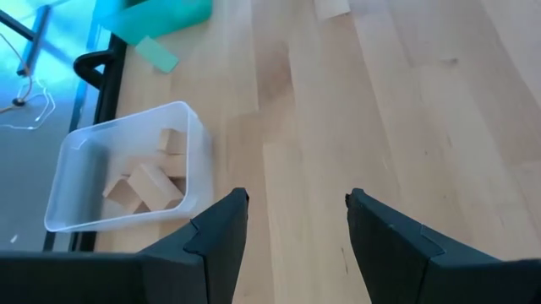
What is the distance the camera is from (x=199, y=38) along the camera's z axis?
446mm

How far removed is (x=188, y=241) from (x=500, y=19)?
406 millimetres

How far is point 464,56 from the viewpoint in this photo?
30.2cm

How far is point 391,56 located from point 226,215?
32.5 cm

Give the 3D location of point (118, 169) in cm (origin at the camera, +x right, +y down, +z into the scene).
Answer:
(-21.8, 2.0, 38.6)

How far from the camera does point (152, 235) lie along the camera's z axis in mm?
338

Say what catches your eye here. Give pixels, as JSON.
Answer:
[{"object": "clear bin", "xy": [127, 181]}]

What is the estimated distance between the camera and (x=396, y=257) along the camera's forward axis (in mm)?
68

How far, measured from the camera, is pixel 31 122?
205.1 cm

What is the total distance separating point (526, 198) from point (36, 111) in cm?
278.4

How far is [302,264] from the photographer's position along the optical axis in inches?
10.77

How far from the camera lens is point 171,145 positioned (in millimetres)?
348

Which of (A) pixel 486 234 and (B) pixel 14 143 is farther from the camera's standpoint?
(B) pixel 14 143

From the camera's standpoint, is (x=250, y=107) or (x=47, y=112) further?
(x=47, y=112)

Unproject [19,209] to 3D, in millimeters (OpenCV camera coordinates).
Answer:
(-1607, 347, 1721)

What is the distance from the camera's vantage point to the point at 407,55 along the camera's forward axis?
323 millimetres

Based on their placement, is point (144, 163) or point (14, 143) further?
point (14, 143)

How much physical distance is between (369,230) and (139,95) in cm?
44.6
